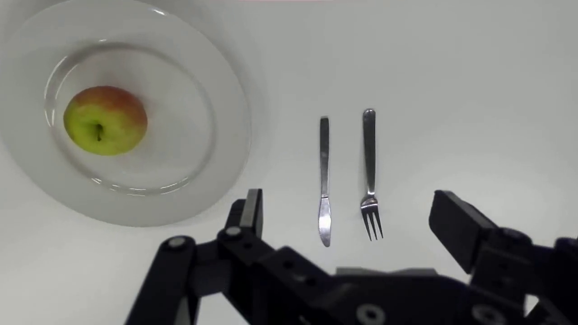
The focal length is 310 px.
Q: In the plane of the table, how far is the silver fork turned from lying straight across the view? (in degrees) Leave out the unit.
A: 81
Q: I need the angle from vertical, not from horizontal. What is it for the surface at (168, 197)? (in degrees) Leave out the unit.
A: 67
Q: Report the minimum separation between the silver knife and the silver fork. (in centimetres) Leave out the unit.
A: 5
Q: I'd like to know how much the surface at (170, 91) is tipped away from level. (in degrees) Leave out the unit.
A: 1
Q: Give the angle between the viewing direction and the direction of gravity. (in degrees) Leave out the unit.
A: 27
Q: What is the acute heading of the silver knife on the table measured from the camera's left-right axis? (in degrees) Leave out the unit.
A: 87
